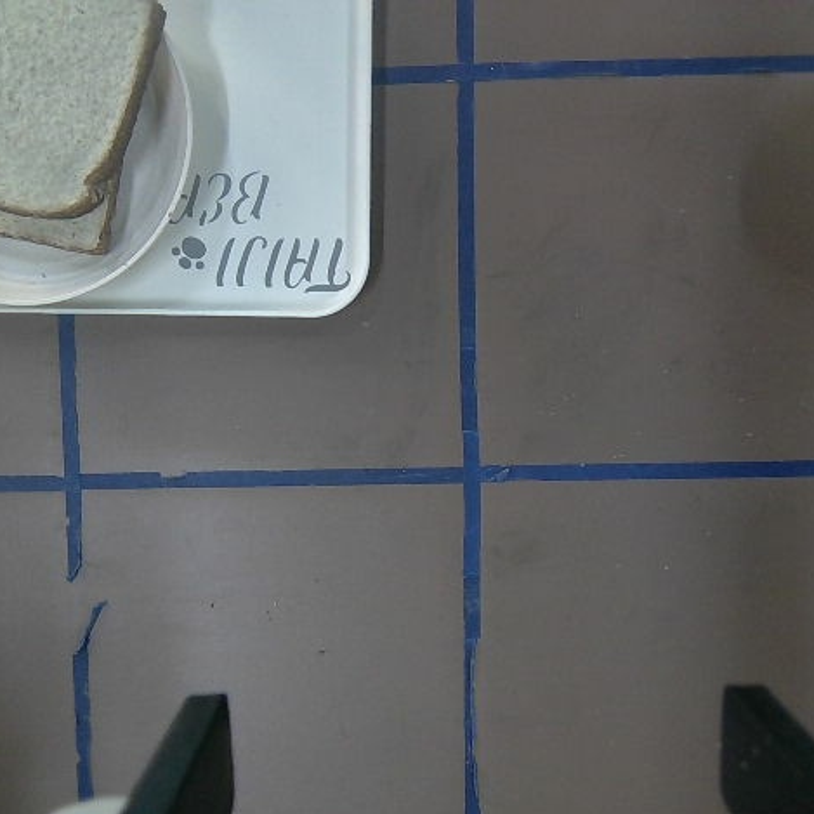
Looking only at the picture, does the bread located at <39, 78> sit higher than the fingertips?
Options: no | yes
yes
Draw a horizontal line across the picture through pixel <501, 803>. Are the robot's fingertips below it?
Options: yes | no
no
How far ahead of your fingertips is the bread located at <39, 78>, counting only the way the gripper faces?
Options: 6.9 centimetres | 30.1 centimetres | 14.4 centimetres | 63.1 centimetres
30.1 centimetres
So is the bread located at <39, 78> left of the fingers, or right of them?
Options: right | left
left
